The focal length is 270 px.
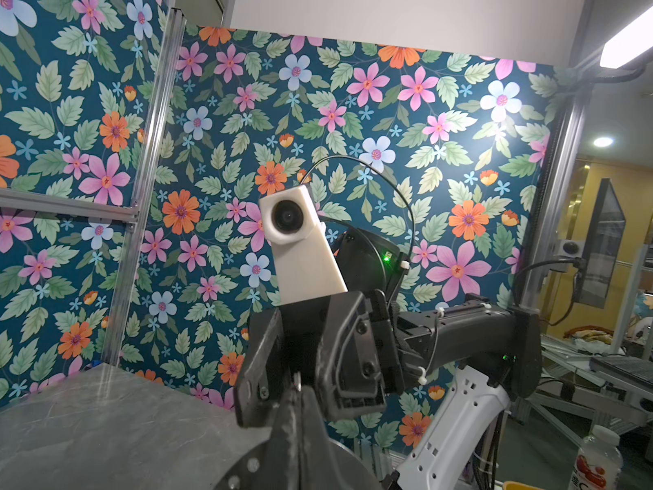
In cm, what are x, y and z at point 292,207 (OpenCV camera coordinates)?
(-2.5, -2.5, 19.4)

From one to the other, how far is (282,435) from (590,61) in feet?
2.87

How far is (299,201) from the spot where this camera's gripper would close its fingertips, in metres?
0.13

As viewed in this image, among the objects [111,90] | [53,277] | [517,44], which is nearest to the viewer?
[53,277]

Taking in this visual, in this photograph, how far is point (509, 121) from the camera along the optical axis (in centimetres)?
69.7

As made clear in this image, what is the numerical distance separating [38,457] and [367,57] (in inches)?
40.58

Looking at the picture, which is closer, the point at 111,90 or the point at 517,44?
the point at 111,90

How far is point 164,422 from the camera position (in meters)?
0.57

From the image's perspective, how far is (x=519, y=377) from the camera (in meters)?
0.40

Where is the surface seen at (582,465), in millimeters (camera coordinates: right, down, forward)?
(588, 476, 689)

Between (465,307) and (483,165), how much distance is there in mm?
441

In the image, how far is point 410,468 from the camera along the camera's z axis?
394 mm

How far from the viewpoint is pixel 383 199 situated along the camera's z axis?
717mm

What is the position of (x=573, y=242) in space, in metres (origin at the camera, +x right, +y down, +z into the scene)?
(0.525, -0.004, 0.643)

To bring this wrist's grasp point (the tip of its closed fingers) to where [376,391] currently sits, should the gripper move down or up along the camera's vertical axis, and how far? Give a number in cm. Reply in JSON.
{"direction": "down", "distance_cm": 3.2}

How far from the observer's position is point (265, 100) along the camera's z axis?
0.74m

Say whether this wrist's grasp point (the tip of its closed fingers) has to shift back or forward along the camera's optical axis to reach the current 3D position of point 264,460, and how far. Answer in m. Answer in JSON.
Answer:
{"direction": "back", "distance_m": 0.030}

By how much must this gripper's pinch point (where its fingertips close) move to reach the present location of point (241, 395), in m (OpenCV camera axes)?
(-0.026, 0.007, 0.018)

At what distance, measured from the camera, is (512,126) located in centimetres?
69.7

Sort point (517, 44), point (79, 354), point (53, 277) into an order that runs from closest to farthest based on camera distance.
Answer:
point (53, 277)
point (79, 354)
point (517, 44)

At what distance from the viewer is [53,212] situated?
51.5 cm

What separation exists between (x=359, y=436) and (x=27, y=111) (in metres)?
0.98

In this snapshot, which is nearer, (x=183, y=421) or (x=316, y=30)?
(x=183, y=421)

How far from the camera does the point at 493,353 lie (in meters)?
0.41

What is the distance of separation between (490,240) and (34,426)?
1.03m

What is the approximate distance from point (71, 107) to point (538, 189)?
1.05 metres
